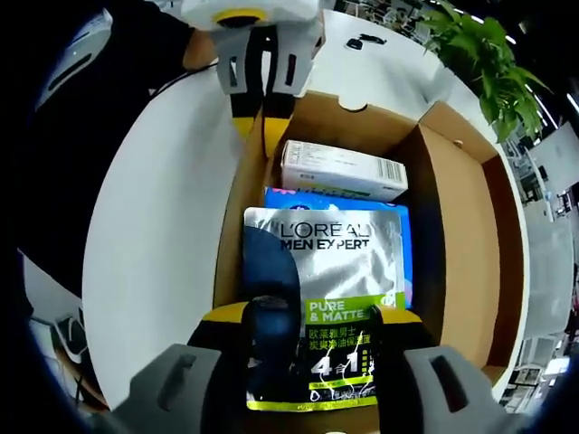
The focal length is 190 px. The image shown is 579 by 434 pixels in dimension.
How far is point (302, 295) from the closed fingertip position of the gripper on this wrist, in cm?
1.3

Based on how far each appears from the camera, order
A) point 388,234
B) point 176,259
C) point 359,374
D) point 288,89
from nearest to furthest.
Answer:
point 359,374
point 288,89
point 388,234
point 176,259

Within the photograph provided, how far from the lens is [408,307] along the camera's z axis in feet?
0.444

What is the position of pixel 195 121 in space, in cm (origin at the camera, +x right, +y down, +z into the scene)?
(-15.8, -14.8, 22.6)

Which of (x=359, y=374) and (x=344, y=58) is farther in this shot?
(x=344, y=58)

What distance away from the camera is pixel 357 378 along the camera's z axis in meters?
0.102

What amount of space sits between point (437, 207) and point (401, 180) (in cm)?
4.4

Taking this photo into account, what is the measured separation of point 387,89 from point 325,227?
385 millimetres

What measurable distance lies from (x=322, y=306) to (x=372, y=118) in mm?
178

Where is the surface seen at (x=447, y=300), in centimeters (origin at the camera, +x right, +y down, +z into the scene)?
(11.4, 6.3, 10.8)

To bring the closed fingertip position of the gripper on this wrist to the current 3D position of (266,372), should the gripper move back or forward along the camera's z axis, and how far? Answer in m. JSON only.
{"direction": "back", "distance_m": 0.023}

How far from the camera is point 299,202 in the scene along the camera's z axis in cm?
14.9

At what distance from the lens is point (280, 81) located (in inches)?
4.73

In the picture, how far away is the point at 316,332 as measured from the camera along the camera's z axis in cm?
11.4

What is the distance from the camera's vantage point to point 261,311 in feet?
0.388

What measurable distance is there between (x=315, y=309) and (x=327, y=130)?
0.563 ft

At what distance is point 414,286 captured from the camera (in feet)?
0.468

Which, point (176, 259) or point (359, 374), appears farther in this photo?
point (176, 259)

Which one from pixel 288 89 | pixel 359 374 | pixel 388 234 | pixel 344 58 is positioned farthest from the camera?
pixel 344 58

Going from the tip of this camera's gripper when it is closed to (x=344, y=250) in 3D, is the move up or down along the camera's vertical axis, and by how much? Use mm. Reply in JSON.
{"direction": "up", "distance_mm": 34}

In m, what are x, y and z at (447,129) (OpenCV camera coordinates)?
(0.169, -0.106, 0.156)

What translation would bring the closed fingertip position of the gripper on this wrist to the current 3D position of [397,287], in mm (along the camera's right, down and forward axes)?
(65, -1, 5)

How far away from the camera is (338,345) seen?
111 mm

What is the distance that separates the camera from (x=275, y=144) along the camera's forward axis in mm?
167

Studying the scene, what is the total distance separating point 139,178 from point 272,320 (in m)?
0.251

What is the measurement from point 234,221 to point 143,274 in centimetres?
15.7

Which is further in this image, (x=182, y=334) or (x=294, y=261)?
(x=182, y=334)
